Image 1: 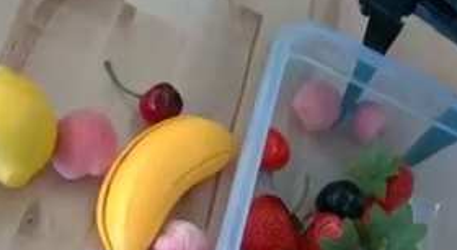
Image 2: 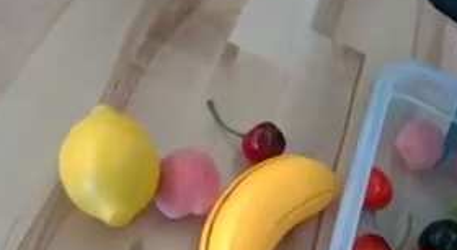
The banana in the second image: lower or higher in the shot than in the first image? Lower
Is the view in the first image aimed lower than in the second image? Yes
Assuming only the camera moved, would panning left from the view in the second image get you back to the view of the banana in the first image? No
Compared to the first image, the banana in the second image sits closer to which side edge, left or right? Right
